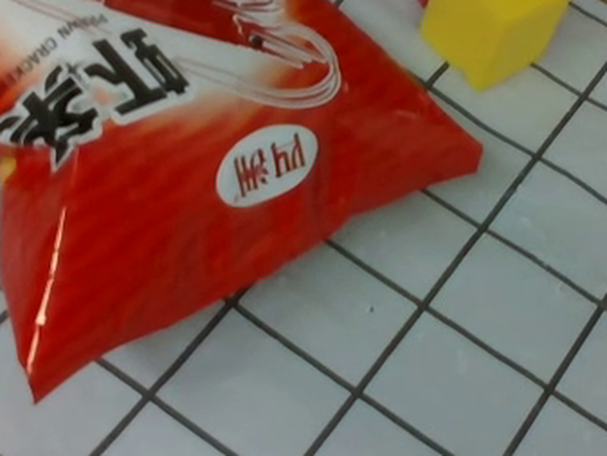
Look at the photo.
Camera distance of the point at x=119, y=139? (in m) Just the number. 0.277
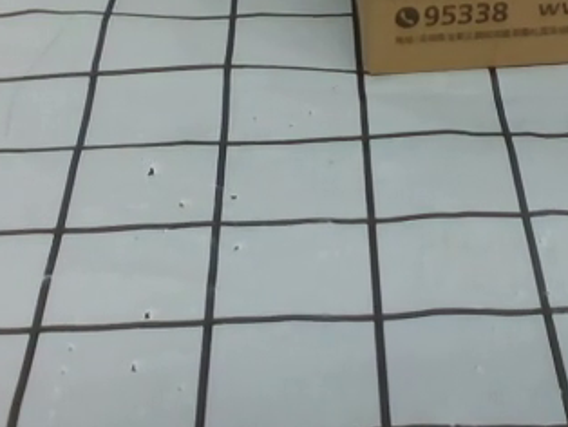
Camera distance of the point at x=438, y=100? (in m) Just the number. 0.381
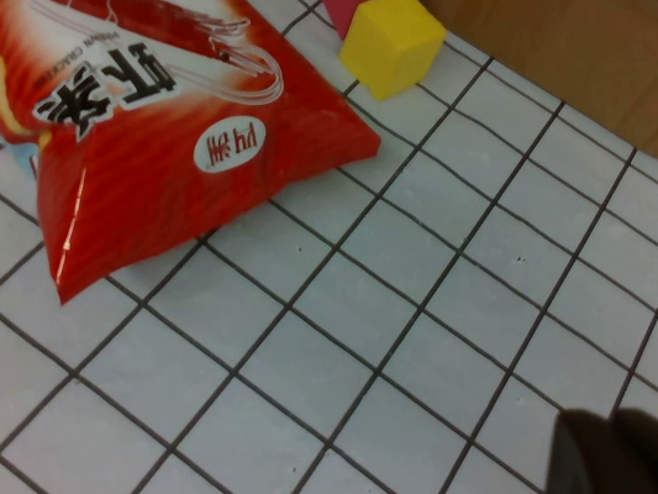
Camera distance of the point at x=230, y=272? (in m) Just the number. 0.321
